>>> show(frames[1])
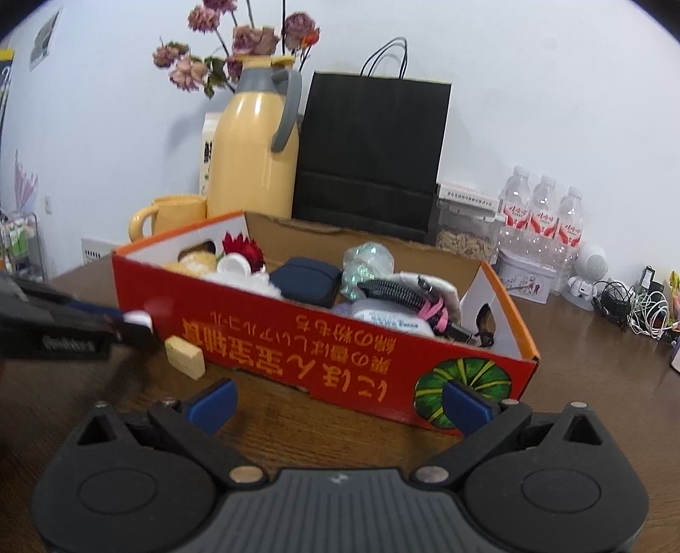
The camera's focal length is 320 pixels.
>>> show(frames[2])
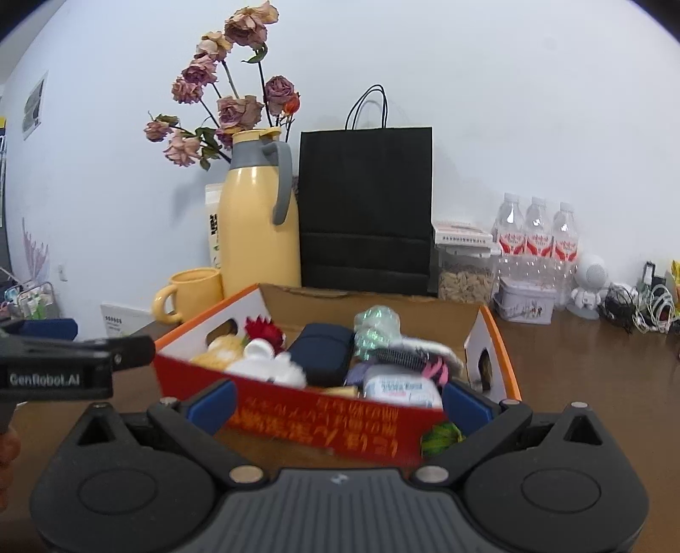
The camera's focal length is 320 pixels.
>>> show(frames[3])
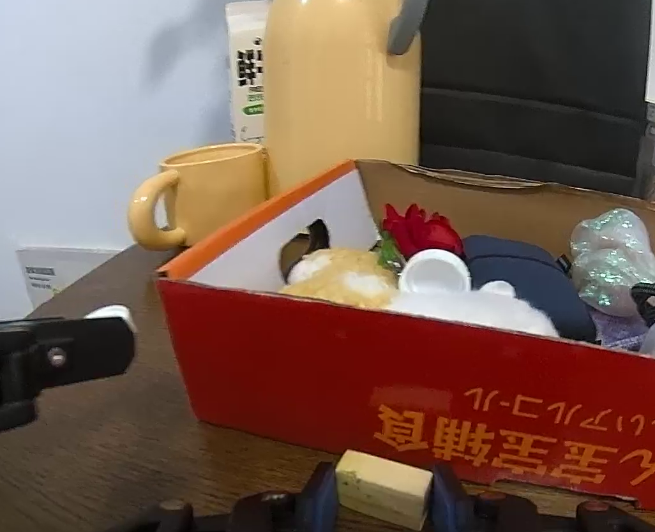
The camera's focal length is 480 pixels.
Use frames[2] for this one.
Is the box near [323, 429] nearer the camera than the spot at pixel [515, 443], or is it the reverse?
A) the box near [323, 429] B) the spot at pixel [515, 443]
B
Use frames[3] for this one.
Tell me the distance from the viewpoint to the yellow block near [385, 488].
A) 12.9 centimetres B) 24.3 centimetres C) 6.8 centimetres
A
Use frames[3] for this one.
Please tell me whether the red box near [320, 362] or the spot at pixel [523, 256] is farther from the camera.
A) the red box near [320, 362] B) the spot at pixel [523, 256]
B
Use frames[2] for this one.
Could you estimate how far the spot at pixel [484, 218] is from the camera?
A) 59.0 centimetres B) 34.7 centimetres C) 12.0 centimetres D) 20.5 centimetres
A
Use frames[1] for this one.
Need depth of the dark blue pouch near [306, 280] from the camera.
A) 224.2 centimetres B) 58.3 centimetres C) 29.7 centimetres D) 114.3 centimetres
C
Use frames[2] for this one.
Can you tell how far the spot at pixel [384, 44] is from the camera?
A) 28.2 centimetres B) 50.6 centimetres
B
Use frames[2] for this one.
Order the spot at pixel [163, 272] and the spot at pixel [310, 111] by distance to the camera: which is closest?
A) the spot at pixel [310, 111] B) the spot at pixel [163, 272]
A
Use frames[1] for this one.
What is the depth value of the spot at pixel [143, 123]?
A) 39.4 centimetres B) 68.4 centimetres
B
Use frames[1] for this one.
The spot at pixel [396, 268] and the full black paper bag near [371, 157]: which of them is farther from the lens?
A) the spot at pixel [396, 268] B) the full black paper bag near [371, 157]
B
